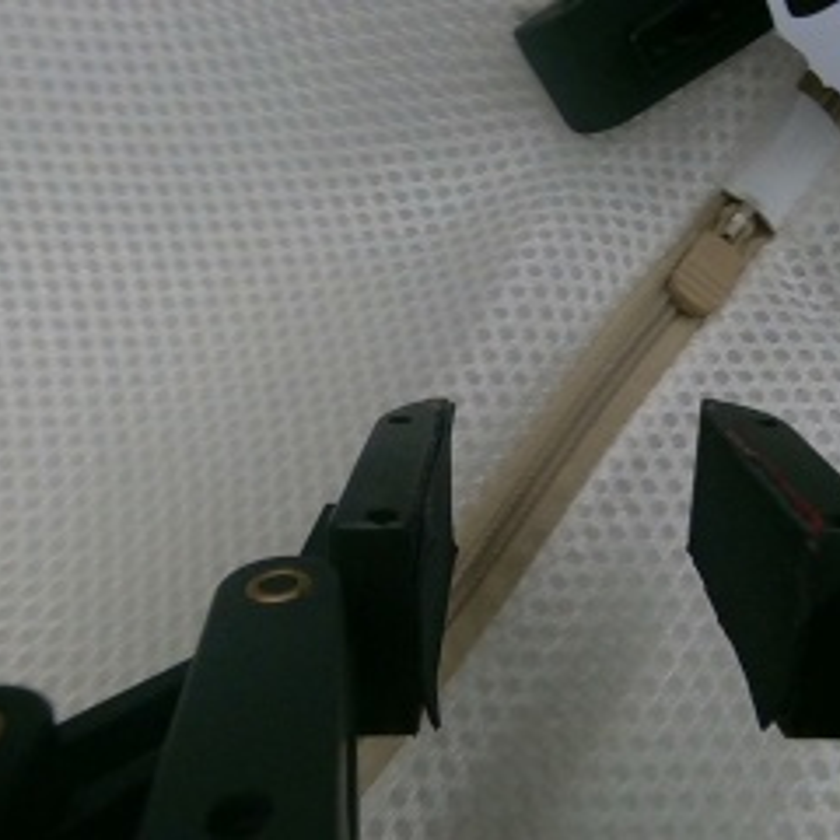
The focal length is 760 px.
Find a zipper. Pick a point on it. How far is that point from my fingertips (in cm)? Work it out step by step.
Where the fingertips would meet: pixel (565, 470), depth ~ 11.4 cm
Zipper: pixel (530, 495), depth ~ 14.8 cm
Ahead = object depth - fingertip depth = 14.8 - 11.4 = 3.4 cm
Right of the fingertips ~ -0.4 cm
Down from the fingertips ~ 0.7 cm
Straight-line distance = sqrt(ahead**2 + right**2 + down**2) = sqrt(3.4**2 + (-0.4)**2 + 0.7**2) = 3.5 cm
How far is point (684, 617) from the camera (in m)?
0.143
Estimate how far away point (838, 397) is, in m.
0.156
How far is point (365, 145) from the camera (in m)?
0.172
